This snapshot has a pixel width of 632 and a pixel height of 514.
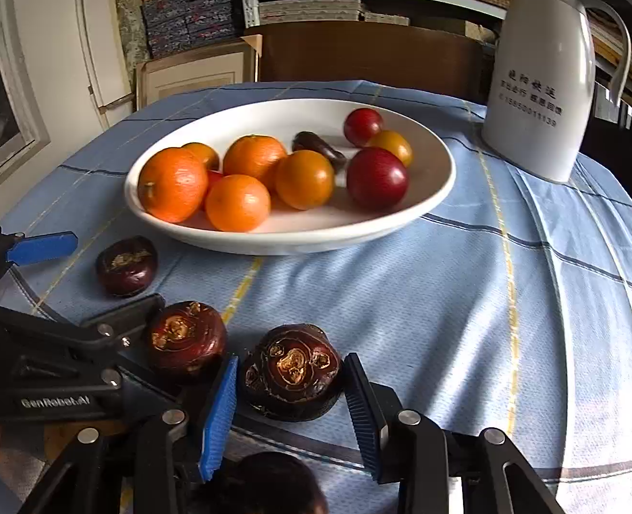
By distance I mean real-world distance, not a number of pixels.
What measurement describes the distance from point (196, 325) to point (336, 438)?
0.253 ft

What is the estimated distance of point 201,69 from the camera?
100.2 cm

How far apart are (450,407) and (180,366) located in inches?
4.66

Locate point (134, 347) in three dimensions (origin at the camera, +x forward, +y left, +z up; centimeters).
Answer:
(13.2, 9.7, -4.7)

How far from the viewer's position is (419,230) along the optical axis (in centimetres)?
19.4

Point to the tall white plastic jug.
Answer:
(541, 79)

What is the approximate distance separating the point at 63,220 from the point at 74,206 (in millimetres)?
24

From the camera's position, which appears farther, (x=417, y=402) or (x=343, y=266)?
(x=343, y=266)

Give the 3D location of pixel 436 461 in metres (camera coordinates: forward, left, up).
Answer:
(0.054, -0.030, -0.047)

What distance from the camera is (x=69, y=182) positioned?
29.2 centimetres

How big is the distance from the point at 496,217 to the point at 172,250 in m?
0.247

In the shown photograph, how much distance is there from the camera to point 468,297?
153 mm

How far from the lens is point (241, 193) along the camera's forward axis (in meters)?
0.155

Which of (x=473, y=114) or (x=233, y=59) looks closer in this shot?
(x=473, y=114)

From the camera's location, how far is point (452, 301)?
151mm

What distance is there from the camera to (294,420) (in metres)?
0.098

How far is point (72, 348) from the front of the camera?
3.35 inches

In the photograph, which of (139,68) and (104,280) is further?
(139,68)
